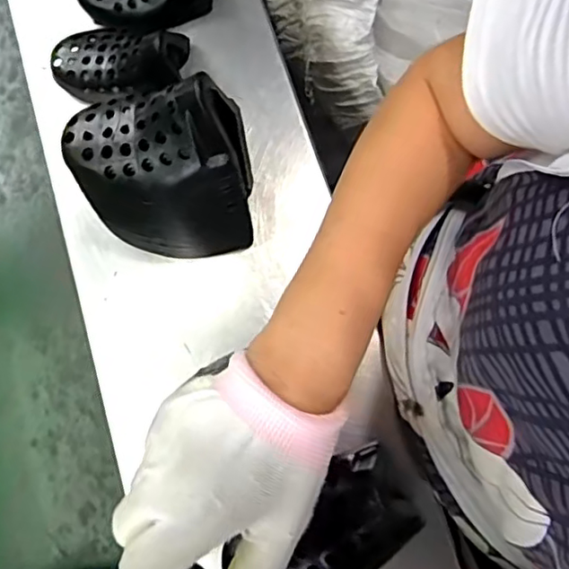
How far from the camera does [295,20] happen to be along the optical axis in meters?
0.69

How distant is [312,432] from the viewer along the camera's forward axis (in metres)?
0.28

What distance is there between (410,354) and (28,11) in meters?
0.49

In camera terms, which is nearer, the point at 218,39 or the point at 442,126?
the point at 442,126

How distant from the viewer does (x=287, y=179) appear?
0.53 metres

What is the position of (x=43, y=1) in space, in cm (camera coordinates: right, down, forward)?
(-23.7, -27.8, 56.2)

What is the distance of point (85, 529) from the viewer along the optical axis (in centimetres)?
51.7

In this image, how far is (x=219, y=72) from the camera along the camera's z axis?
54.5 cm

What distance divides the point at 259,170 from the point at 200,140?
0.463 ft

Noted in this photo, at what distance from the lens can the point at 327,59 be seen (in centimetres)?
68.5

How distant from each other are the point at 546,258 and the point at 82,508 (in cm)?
43.7

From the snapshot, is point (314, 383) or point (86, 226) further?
point (86, 226)

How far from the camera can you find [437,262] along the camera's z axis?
17.88 inches

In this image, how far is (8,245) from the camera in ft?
1.78

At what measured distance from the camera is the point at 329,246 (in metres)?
0.32

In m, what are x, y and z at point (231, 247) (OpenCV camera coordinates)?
(-0.046, -0.033, 0.518)

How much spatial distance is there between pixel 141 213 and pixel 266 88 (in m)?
0.18

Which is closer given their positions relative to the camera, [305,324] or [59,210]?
[305,324]

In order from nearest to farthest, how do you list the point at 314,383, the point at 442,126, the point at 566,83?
the point at 566,83
the point at 314,383
the point at 442,126

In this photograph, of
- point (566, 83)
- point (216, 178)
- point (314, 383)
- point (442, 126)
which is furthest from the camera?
point (216, 178)

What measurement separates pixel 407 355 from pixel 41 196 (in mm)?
356

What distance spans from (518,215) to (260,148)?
0.30m

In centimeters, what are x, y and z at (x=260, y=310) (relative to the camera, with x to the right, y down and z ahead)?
(-2.0, 2.1, 51.8)
